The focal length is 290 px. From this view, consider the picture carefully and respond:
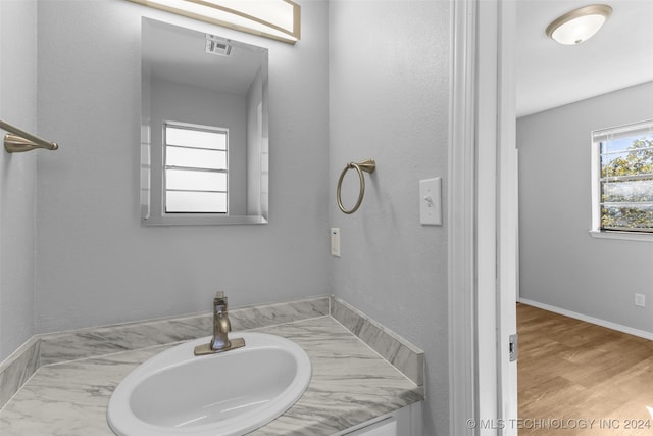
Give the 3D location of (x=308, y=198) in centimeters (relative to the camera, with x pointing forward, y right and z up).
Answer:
(117, -7, 8)

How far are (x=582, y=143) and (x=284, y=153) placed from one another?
328cm

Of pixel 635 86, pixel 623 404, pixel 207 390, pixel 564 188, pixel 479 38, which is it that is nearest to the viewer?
pixel 479 38

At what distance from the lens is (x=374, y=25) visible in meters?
0.90

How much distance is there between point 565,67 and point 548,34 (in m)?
0.66

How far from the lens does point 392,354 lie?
81 centimetres

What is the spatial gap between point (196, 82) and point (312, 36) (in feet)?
1.65

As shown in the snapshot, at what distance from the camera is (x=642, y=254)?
2520 millimetres

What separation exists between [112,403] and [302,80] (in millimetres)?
1157

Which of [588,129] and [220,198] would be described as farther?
[588,129]

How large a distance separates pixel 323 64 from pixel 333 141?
0.32m

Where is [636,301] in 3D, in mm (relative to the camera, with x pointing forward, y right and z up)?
(2555, 2740, -740)

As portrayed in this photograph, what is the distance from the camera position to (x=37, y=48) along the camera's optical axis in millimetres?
815

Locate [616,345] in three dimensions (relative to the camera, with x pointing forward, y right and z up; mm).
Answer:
(2379, 2391, -1051)

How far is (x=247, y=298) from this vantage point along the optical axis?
1073 mm

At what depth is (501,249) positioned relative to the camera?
60 centimetres

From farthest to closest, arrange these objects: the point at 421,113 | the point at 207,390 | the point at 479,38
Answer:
1. the point at 207,390
2. the point at 421,113
3. the point at 479,38

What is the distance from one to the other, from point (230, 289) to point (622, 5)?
246 cm

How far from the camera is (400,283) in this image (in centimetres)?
79

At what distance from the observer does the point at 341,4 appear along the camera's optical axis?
1097 millimetres

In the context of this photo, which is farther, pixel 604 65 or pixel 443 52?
pixel 604 65

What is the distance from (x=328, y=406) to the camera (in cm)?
64

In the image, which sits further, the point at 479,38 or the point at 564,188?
the point at 564,188
